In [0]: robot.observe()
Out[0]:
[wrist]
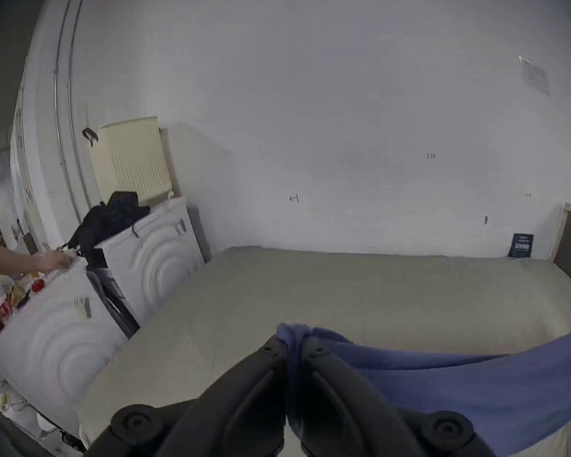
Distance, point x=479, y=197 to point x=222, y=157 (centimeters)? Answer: 129.9
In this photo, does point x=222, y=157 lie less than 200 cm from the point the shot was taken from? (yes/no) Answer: yes
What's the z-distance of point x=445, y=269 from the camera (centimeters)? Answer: 76.3
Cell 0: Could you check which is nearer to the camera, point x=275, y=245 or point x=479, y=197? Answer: point x=479, y=197
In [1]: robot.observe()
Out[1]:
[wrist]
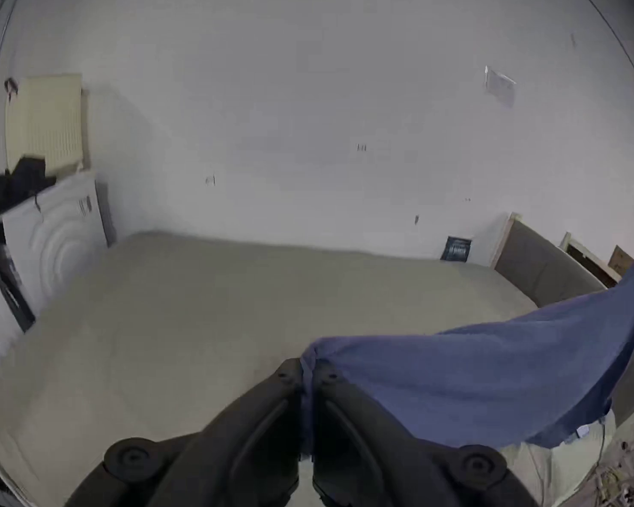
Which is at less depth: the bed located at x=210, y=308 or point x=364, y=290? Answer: bed located at x=210, y=308
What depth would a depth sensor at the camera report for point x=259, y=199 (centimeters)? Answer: 103.5
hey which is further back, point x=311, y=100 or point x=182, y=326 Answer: point x=311, y=100
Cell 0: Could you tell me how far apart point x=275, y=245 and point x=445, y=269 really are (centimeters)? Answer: 87.4
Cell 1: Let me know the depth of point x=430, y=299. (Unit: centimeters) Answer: 85.4
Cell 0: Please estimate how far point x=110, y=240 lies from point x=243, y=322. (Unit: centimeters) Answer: 62.5
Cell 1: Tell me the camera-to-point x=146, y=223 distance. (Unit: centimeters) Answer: 104.0
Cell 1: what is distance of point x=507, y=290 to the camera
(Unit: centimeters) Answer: 94.4
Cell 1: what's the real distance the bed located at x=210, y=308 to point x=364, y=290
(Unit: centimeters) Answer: 52.3
